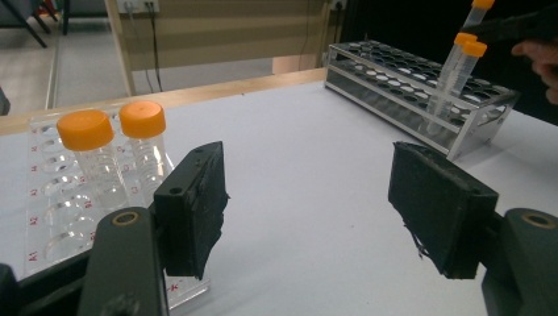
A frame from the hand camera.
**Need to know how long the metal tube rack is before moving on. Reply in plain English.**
Probably 25.5 centimetres.

